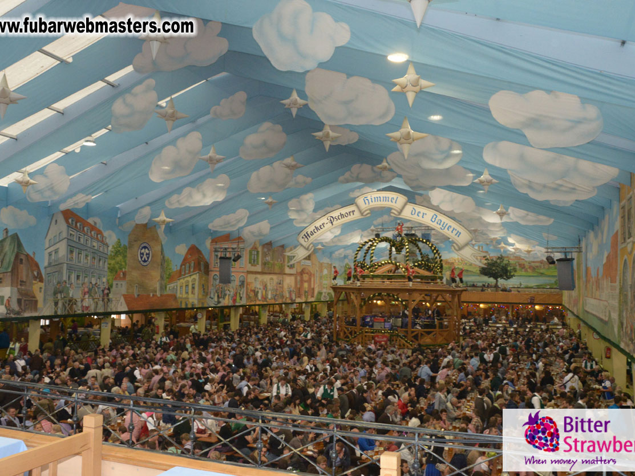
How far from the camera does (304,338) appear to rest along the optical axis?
73.7ft

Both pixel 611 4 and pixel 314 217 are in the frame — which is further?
pixel 314 217

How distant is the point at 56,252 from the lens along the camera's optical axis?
17848 mm

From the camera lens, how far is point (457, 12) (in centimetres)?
743

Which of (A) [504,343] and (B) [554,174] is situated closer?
(B) [554,174]

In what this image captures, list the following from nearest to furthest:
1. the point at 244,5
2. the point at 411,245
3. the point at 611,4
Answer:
the point at 611,4 < the point at 244,5 < the point at 411,245

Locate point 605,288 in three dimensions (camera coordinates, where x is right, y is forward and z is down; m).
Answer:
(7.94, 15.11, 1.40)

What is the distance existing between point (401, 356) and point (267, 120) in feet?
26.9

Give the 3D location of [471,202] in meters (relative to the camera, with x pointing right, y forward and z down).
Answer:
(5.41, 19.18, -1.26)

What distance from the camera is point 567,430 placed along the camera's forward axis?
7356 millimetres

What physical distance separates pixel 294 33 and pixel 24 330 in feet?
64.5

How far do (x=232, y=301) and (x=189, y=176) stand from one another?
10.5 metres

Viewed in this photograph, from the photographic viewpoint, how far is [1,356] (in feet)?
60.2

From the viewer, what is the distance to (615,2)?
5615 mm

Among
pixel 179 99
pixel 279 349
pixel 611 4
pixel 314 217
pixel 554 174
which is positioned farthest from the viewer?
pixel 314 217

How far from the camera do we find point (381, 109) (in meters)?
10.9

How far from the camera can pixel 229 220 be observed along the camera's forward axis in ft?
76.3

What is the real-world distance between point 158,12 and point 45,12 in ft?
5.98

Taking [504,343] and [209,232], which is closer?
[504,343]

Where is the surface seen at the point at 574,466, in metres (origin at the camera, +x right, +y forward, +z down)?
(2.20, 4.69, 1.96)

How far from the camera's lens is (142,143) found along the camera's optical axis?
51.2ft

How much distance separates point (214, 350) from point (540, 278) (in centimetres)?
3360

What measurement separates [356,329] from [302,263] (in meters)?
14.1
